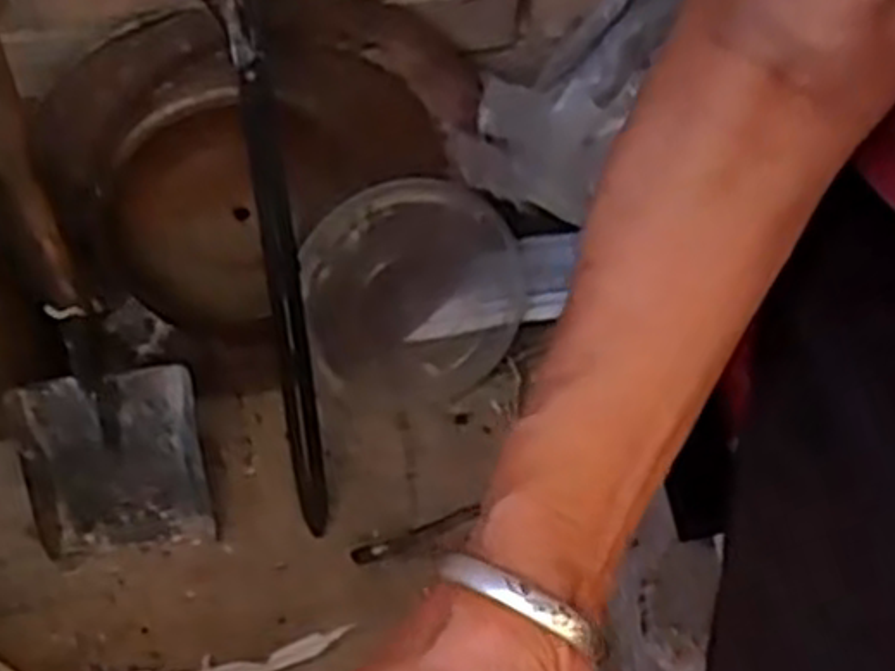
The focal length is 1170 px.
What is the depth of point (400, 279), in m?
0.810
